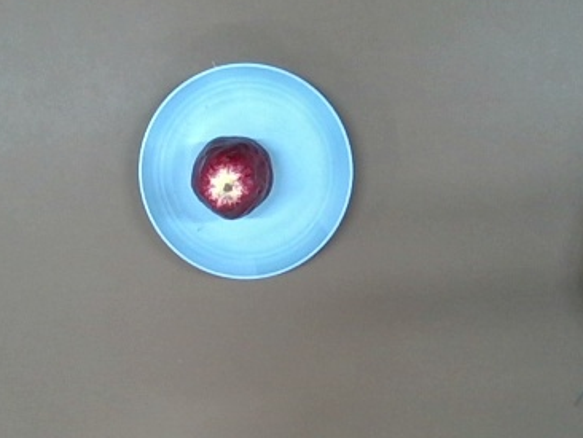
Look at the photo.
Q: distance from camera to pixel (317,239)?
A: 23.3 inches
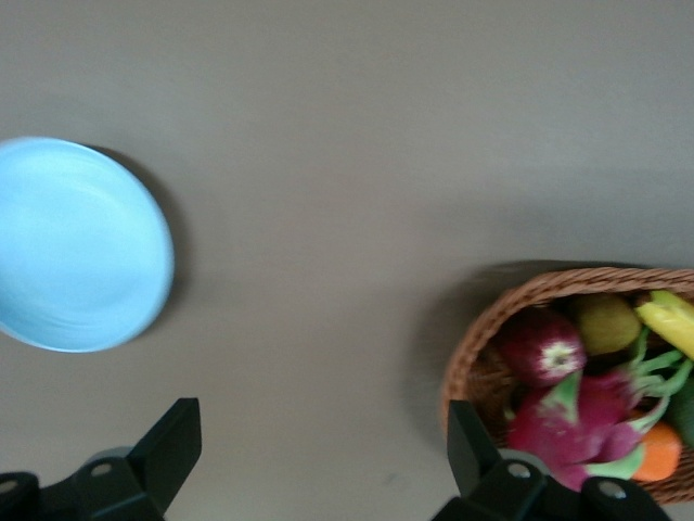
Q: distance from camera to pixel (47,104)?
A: 14.7 inches
